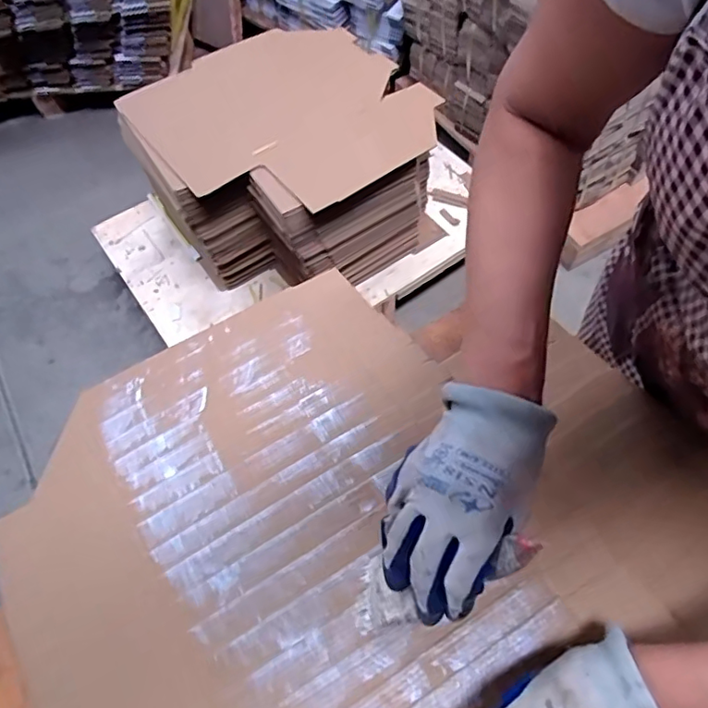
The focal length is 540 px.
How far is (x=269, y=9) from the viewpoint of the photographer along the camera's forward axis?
6.994 feet

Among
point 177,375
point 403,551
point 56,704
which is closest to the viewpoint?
point 403,551

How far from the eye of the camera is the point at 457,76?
1684 mm

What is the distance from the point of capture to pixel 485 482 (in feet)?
1.039

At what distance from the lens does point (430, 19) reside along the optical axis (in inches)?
64.93

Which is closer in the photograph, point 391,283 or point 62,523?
point 62,523

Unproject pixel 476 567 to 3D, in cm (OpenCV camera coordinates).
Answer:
(6.9, 12.1, 30.7)

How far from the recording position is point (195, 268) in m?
1.475

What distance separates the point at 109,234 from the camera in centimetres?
157.2

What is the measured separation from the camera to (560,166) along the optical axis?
0.367 metres

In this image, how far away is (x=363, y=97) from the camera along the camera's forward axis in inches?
48.52

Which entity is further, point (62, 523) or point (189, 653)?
point (62, 523)

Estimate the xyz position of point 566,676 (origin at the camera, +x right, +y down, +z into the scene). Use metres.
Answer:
(0.130, 0.197, 0.332)

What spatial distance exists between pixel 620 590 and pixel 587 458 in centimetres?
11.3

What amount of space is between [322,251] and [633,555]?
93.3 centimetres

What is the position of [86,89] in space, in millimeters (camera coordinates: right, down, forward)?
(-1006, -995, 2037)

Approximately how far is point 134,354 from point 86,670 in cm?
123.3

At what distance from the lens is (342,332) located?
23.17 inches

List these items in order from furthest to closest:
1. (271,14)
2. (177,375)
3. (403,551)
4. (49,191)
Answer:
(271,14), (49,191), (177,375), (403,551)

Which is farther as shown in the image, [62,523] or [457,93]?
[457,93]

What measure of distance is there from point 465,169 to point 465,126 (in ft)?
0.507

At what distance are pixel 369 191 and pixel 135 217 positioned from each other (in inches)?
31.59

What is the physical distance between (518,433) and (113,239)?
151.4cm
